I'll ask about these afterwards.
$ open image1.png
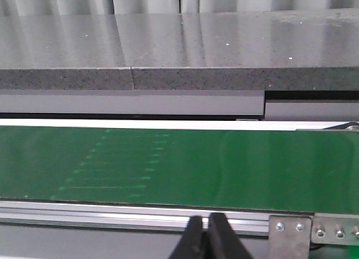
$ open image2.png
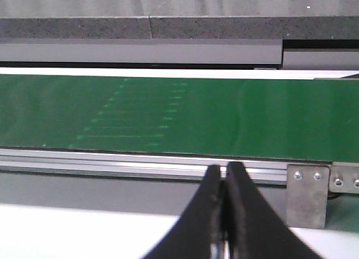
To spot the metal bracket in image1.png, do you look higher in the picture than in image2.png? no
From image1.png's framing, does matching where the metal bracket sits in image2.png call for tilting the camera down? yes
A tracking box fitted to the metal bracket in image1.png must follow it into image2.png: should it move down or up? up
